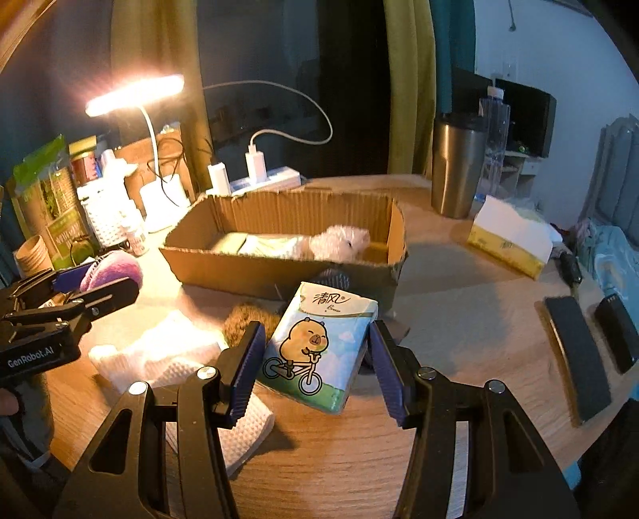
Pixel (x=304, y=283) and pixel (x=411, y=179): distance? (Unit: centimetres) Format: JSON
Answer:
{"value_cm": 45.4}
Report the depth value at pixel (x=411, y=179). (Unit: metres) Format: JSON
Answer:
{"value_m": 0.490}
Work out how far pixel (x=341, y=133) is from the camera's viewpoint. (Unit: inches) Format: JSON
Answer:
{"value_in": 34.7}
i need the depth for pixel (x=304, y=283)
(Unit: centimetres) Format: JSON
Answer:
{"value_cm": 13.9}
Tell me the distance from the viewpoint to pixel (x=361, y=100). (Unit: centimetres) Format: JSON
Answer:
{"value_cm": 82.4}
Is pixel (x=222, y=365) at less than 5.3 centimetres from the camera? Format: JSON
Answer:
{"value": false}
